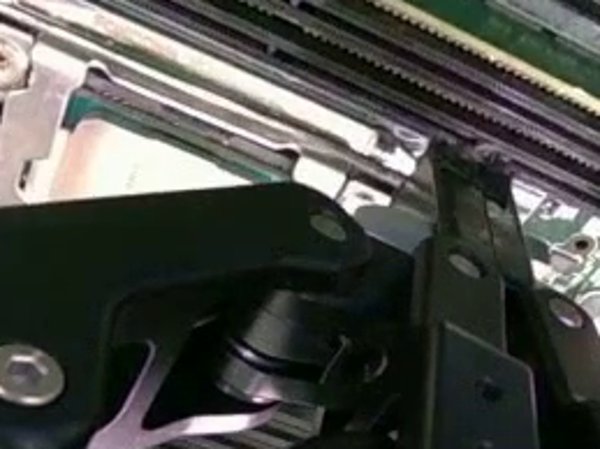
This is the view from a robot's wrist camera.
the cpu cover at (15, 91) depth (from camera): 16.6 cm
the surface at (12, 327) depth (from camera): 7.8 cm
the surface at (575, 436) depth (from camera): 9.7 cm
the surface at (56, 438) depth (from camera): 7.1 cm
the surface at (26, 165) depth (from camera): 17.7 cm
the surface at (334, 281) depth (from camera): 10.9 cm
